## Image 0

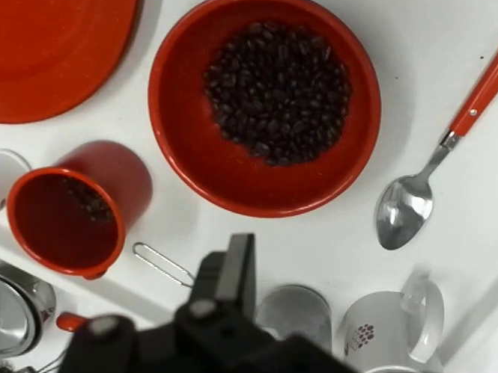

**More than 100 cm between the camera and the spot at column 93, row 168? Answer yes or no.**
no

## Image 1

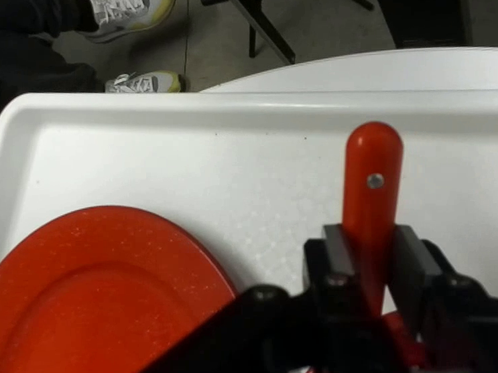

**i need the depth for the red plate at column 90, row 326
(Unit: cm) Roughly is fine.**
33

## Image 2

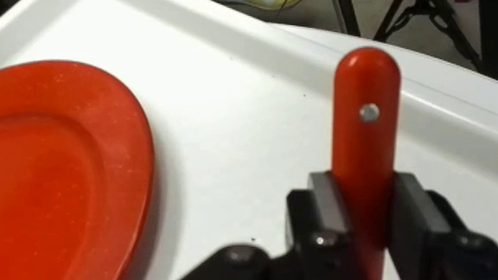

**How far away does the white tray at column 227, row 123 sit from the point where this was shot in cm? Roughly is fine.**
34

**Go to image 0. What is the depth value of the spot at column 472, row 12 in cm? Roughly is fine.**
39

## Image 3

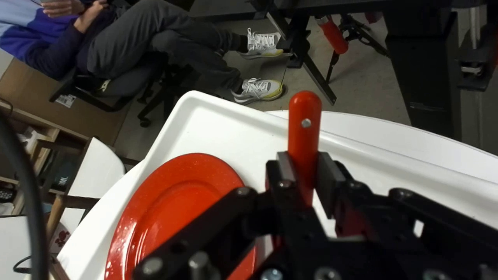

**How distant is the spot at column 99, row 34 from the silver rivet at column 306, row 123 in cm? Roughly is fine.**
124

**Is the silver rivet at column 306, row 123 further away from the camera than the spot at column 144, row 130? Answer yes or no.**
no

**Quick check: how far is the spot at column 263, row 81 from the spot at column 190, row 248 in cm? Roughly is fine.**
138

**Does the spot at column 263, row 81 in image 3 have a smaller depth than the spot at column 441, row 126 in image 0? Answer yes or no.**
no

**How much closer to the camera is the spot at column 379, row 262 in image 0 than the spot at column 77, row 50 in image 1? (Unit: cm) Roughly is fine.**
109

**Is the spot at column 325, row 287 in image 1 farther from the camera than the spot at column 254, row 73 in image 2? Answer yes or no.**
no

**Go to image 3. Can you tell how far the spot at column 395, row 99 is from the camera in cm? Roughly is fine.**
111

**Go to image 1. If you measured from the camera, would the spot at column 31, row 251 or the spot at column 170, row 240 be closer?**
spot at column 170, row 240

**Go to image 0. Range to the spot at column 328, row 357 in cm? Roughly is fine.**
9

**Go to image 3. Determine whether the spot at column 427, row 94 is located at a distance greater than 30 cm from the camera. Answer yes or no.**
yes

